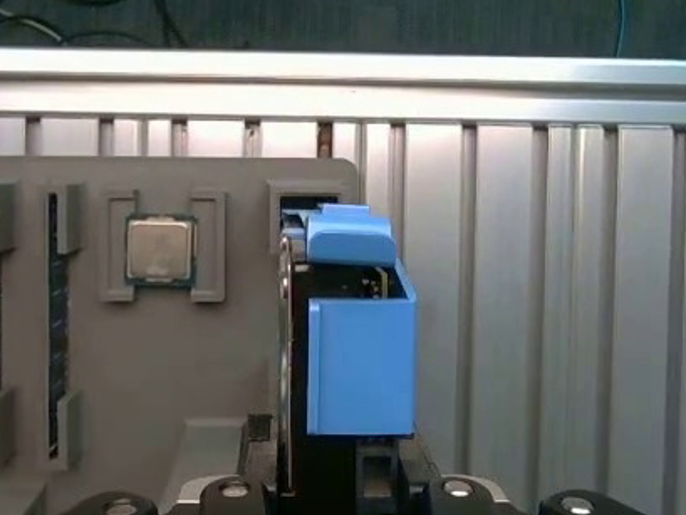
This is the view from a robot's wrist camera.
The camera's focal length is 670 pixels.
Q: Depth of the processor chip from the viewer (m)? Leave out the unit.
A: 0.342
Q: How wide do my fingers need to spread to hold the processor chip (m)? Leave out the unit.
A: 0.036
